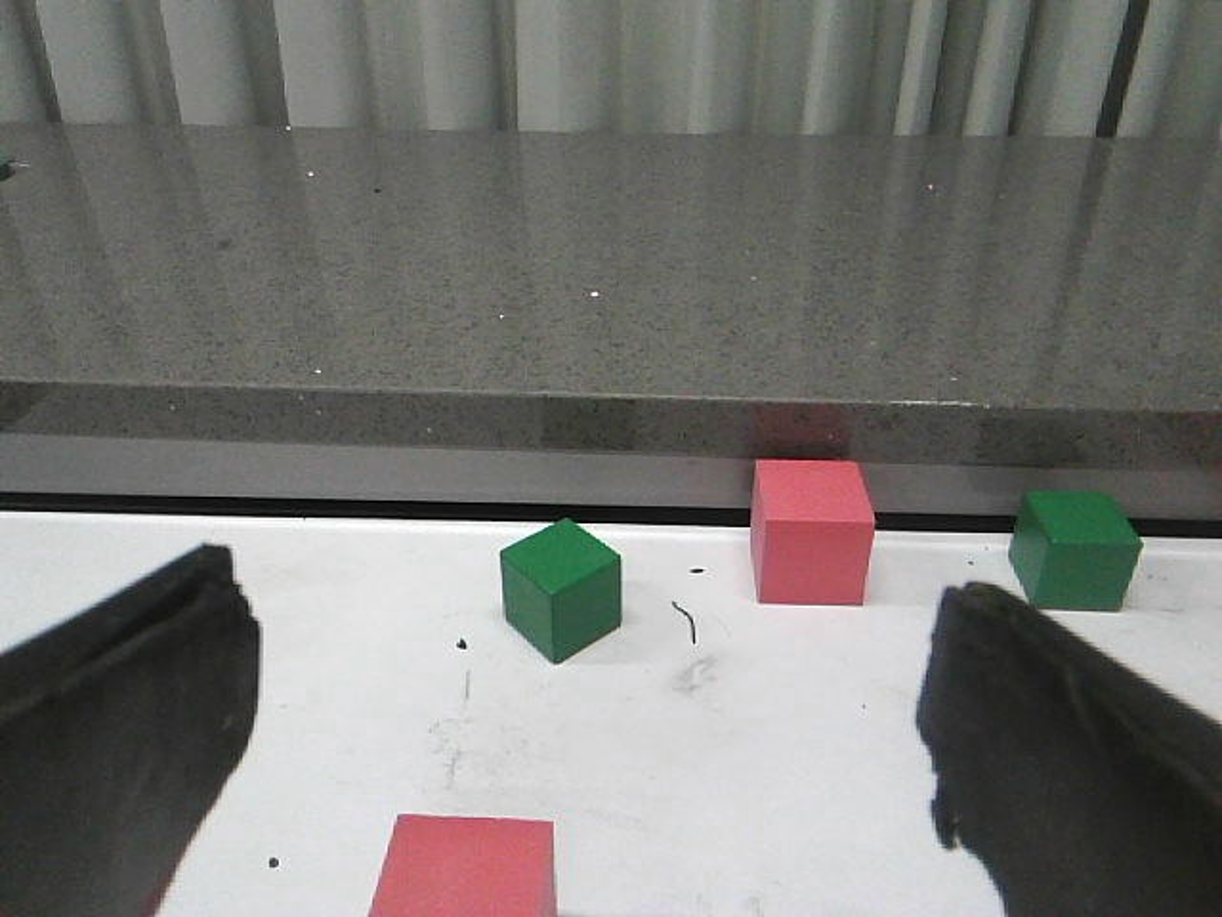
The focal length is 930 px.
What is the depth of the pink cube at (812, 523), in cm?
52.8
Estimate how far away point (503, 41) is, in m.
1.110
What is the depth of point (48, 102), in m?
1.166
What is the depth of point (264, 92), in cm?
115.4
